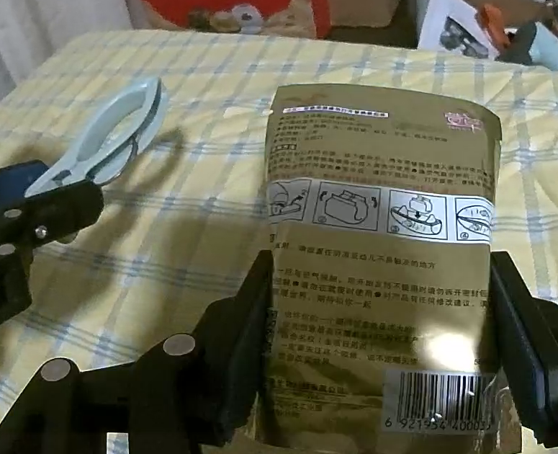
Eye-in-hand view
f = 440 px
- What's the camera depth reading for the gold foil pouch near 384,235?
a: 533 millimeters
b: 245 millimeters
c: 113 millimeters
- c
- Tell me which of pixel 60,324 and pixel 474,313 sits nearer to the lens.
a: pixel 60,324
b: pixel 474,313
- b
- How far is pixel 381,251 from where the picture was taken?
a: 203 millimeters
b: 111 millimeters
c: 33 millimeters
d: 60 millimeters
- b
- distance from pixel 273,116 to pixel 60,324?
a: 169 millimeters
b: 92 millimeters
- a
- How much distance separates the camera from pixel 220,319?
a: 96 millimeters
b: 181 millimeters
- a
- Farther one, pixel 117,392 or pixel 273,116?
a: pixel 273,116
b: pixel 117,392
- a
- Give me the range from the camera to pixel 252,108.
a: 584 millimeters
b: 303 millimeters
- b
